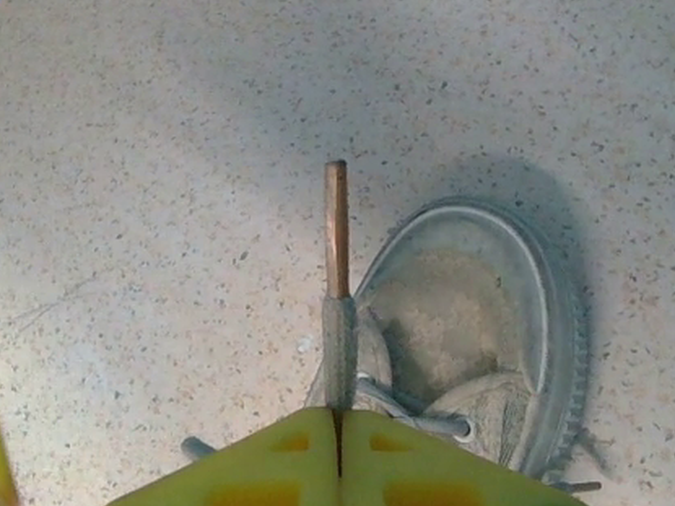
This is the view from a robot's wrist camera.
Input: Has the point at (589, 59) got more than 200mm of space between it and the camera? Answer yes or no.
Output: yes
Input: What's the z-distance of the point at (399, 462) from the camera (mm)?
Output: 75mm
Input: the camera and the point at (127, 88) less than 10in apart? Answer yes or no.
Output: no
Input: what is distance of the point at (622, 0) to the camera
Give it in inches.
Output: 12.1in
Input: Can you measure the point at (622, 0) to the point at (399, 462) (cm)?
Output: 30.7cm
